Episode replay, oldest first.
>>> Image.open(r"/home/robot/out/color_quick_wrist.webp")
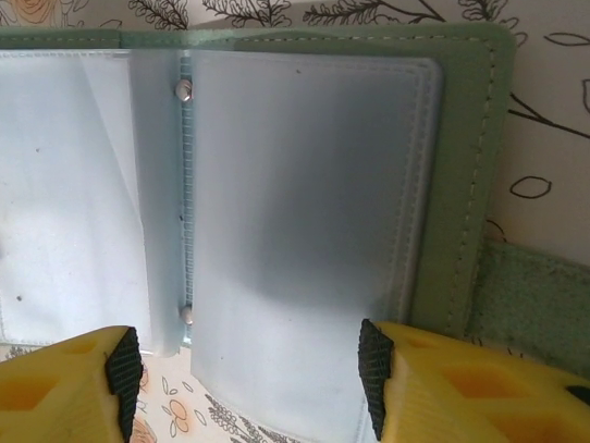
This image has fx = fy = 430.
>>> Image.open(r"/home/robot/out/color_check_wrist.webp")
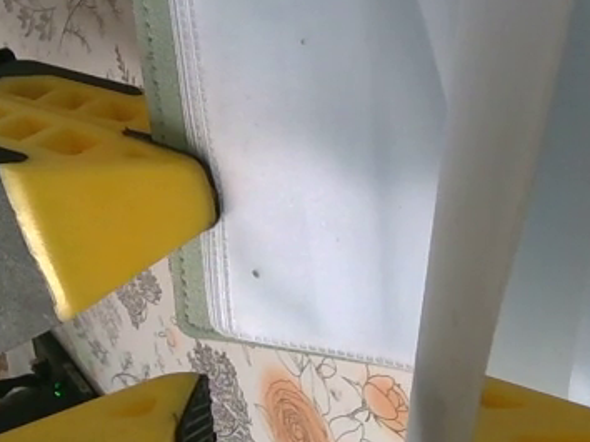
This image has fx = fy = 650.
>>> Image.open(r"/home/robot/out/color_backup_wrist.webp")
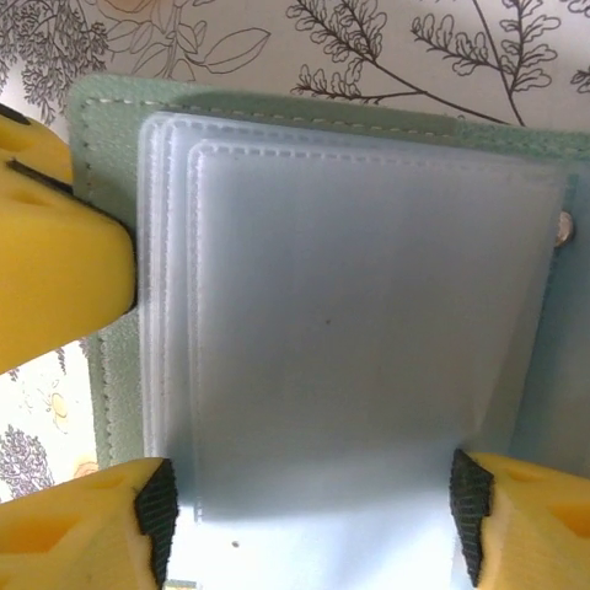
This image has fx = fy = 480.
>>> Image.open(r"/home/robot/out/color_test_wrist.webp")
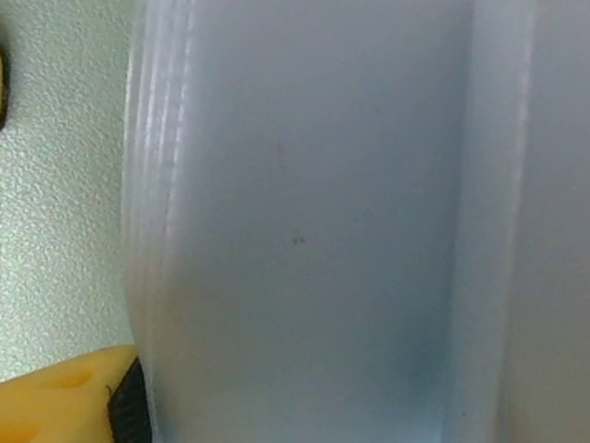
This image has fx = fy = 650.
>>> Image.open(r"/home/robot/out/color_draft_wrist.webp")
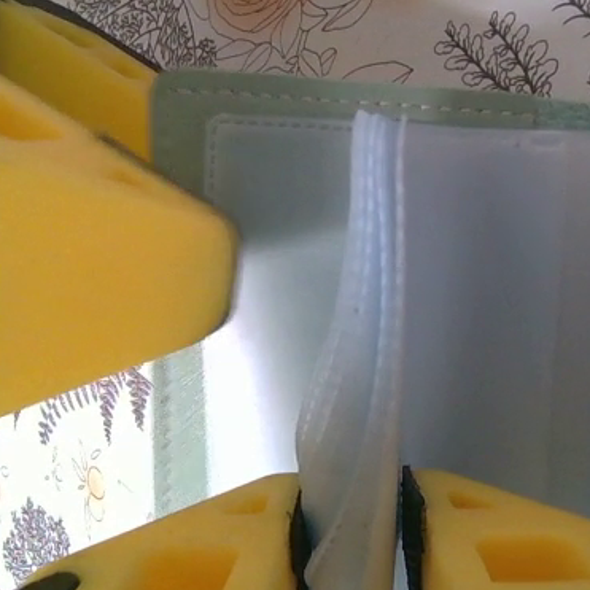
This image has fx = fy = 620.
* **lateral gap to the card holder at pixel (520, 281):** right by 1.1 in
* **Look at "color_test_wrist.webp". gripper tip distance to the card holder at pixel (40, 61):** 2.3 in
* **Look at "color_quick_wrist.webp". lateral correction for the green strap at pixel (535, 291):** right
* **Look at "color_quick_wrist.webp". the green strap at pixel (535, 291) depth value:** 3.2 in
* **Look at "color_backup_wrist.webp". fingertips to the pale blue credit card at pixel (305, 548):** 0.6 in
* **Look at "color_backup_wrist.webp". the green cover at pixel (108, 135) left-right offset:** left by 1.2 in
